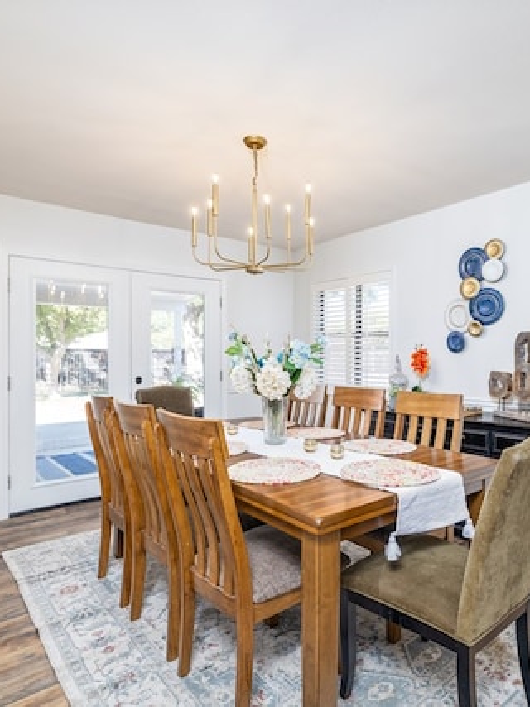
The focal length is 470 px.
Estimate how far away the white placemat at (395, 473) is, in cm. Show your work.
Edges: (341, 468), (436, 480)
Real size ≈ 38.4 cm
Size in pixels = √((436 - 341)² + (480 - 468)²) = 96 px
Distance = focal length · real size / size in pixels = 470 · 38.4 / 96 = 188.0 cm
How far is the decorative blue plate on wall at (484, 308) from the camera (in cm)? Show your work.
Edges: (486, 287), (486, 325)
Real size ≈ 28.5 cm
Size in pixels = 325 - 287 = 38 px
Distance = focal length · real size / size in pixels = 470 · 28.5 / 38 = 352.5 cm
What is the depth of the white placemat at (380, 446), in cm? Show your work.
Edges: (343, 443), (415, 449)
Real size ≈ 36.5 cm
Size in pixels = √((415 - 343)² + (449 - 443)²) = 72 px
Distance = focal length · real size / size in pixels = 470 · 36.5 / 72 = 238.3 cm
